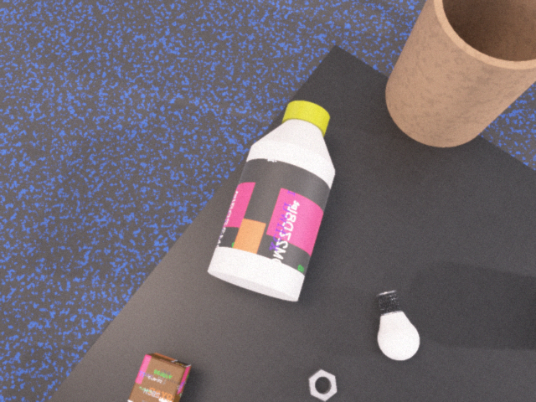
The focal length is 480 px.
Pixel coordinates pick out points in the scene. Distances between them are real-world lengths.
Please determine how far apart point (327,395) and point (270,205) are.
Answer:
~12cm
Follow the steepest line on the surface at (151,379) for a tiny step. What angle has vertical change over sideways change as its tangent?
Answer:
~0 degrees
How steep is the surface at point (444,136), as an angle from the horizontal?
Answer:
~90 degrees
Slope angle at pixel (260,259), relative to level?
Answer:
~3 degrees
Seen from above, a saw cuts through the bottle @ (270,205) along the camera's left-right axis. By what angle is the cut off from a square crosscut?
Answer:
~15 degrees
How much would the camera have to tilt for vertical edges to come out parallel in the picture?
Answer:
~74 degrees
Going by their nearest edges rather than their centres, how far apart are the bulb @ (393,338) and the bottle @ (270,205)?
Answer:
~5cm
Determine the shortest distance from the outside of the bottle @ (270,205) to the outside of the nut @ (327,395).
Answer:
~5cm
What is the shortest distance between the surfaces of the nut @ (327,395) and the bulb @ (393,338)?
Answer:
~3cm
